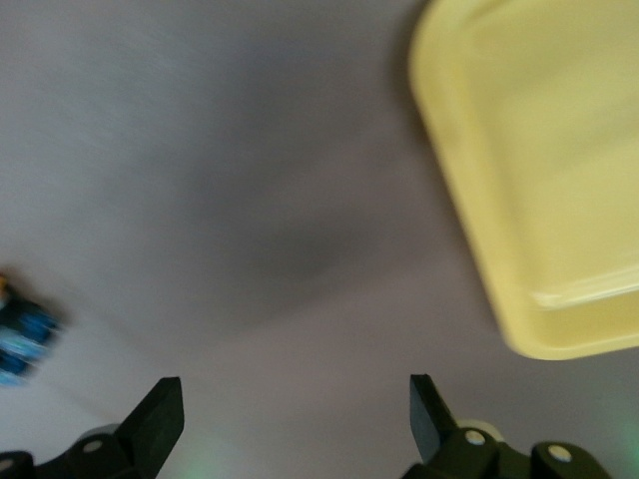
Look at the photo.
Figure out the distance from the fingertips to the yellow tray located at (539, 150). I'd put it at 18.3 centimeters.
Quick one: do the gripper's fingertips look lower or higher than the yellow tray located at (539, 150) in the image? In the image, the gripper's fingertips appear lower than the yellow tray located at (539, 150).
